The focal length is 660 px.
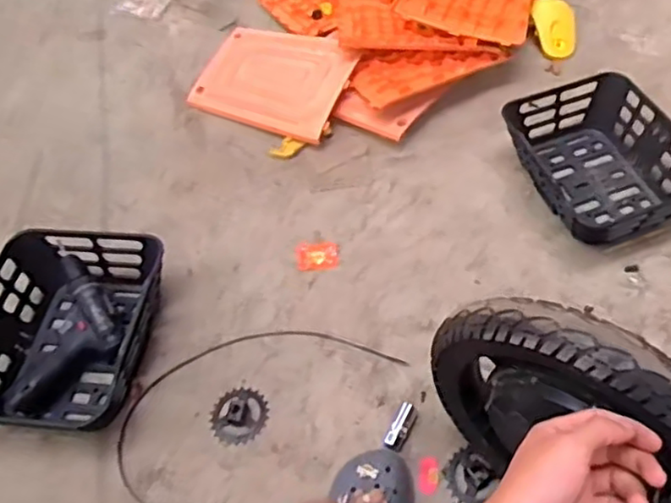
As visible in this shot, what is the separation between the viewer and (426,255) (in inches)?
45.16

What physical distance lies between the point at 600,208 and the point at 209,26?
0.996 metres

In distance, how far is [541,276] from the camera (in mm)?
1107

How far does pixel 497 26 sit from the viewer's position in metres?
1.316

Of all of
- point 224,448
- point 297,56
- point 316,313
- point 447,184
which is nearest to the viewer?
point 224,448

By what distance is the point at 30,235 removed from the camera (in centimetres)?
115.8

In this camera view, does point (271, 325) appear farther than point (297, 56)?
No

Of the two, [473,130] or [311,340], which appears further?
[473,130]

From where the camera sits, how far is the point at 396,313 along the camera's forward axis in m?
1.090

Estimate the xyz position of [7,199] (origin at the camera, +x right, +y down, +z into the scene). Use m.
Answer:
(-0.635, -0.104, 1.344)

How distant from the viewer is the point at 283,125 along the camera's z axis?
4.413 feet

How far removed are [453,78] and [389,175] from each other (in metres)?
0.254

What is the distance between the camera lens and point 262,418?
1024 mm

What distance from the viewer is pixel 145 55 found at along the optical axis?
5.100ft

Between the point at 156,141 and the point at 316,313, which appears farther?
the point at 156,141

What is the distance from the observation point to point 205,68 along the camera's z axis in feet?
4.925

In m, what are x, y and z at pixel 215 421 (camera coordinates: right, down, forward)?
(-0.179, 0.256, 1.028)

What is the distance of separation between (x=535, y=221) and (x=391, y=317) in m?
0.326

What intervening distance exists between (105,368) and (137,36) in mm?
874

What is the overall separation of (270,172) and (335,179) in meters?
0.132

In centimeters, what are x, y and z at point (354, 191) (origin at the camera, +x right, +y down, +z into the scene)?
(3.6, -11.5, 125.5)

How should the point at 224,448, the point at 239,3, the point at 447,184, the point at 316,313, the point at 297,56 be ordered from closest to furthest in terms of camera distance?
the point at 224,448 < the point at 316,313 < the point at 447,184 < the point at 297,56 < the point at 239,3

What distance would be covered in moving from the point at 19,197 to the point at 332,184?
607 mm
